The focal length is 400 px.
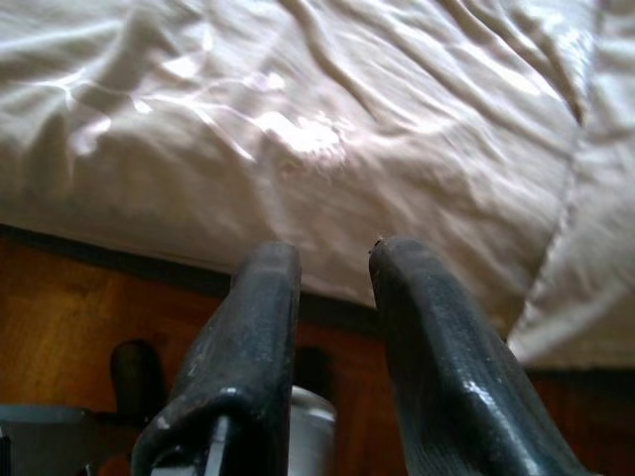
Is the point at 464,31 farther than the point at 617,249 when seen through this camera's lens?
Yes

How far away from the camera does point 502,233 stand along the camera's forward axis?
0.280m

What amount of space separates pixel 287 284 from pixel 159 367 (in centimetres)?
71.1

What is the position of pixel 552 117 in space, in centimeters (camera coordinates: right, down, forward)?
(17.0, -8.4, 29.1)

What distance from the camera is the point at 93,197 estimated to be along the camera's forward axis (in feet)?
0.970

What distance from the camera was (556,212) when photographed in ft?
0.900

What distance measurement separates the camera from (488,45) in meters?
0.331

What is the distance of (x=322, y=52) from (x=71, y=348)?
0.666 metres

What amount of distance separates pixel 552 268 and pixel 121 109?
32.8 centimetres

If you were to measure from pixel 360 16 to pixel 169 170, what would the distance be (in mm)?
207

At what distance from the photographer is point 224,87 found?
0.315m

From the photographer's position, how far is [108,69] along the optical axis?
0.989 ft

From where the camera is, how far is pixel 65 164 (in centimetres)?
29.0

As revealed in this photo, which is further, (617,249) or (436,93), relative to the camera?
(436,93)

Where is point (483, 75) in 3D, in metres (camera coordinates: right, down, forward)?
(0.134, -0.127, 0.324)

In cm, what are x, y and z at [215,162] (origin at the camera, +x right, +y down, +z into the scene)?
(-7.5, -5.2, 29.6)

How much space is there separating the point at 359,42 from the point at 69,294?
665 millimetres

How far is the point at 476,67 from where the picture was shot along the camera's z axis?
32.8 centimetres

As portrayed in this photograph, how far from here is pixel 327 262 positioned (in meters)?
0.317

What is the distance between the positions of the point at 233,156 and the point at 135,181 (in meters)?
0.074
